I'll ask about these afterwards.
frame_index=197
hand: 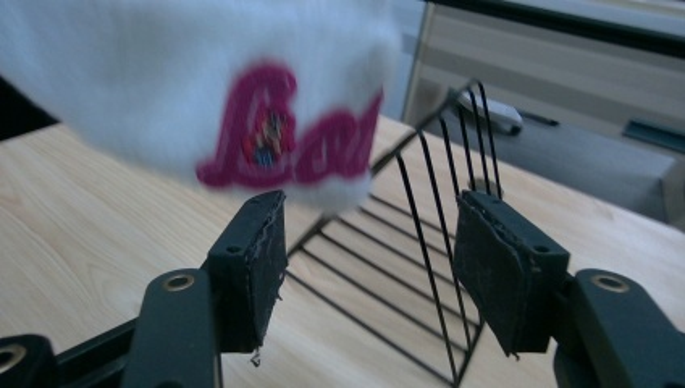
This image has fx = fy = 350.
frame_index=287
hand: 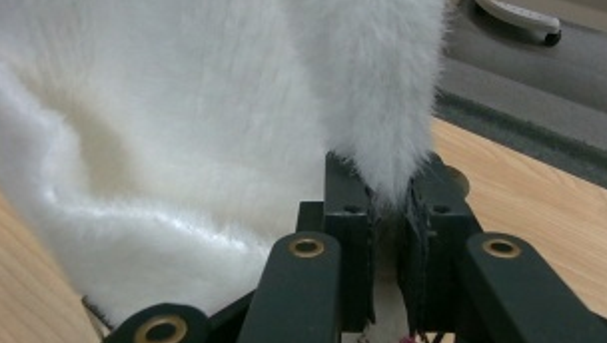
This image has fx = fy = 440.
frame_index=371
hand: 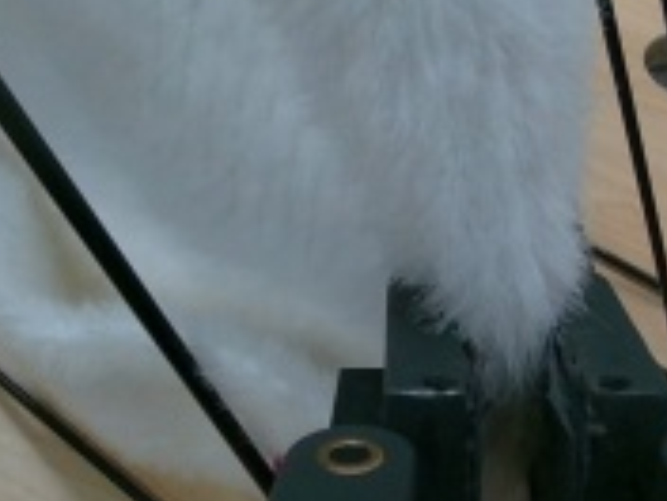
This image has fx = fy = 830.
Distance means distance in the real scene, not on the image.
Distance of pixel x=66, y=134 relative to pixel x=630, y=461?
approx. 137 mm
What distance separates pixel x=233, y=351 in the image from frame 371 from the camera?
approx. 170 mm
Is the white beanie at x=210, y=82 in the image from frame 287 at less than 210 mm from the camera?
yes
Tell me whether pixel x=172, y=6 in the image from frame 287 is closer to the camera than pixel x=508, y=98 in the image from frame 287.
yes
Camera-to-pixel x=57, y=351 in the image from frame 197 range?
approx. 269 mm
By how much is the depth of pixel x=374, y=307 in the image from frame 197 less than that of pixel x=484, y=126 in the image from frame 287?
1005 mm
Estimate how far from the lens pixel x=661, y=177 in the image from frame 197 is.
approx. 1651 mm
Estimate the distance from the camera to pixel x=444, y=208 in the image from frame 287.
approx. 79 mm
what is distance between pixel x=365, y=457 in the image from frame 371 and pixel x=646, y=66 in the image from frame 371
approx. 322 mm
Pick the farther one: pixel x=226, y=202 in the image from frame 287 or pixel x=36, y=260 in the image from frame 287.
pixel x=36, y=260 in the image from frame 287
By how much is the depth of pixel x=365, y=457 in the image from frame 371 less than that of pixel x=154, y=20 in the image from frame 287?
89 mm
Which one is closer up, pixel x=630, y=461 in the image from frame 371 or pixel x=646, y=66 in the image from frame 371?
pixel x=630, y=461 in the image from frame 371
